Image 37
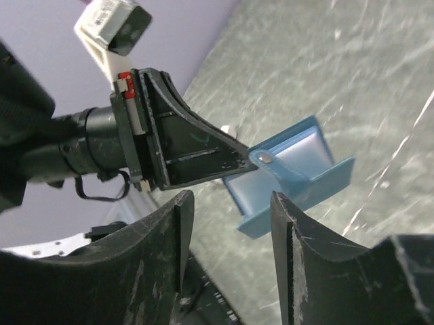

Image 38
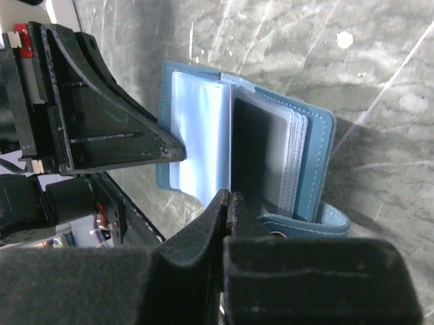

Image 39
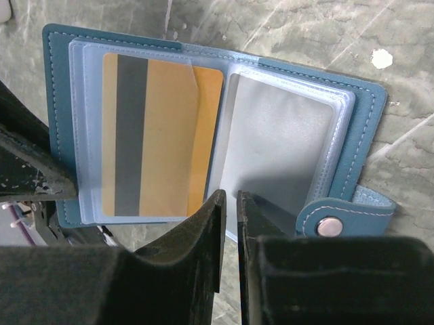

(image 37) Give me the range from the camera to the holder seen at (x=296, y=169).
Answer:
Relative to the camera, the holder seen at (x=296, y=169) sits at a depth of 23.6 cm.
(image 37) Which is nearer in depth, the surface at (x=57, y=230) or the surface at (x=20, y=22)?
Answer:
Between the surface at (x=57, y=230) and the surface at (x=20, y=22), the one that comes first in depth is the surface at (x=20, y=22).
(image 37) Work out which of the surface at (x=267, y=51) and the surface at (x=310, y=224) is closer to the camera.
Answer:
For the surface at (x=267, y=51) versus the surface at (x=310, y=224), closer to the camera is the surface at (x=310, y=224).
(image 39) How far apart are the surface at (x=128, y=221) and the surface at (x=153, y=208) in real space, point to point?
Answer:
The direct distance between the surface at (x=128, y=221) and the surface at (x=153, y=208) works out to 1.6 cm.
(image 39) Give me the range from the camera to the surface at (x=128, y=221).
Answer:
The distance from the camera to the surface at (x=128, y=221) comes out to 16.9 cm.
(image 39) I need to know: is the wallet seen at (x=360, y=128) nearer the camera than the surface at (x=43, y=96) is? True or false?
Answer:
True.
